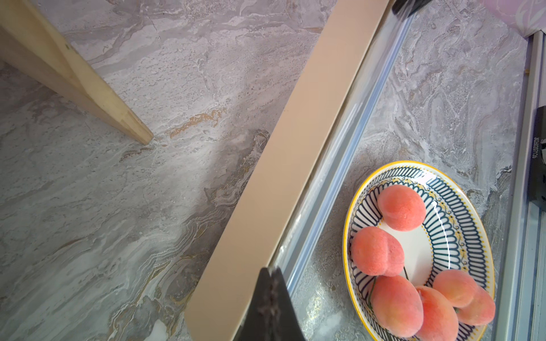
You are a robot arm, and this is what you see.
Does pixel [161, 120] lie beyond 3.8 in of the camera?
Yep.

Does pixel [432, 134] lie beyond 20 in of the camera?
Nope.

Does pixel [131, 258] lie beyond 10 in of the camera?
Nope.

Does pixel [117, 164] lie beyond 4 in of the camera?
Yep.

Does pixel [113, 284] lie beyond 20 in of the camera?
Nope.

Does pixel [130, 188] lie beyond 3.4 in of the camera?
Yep.

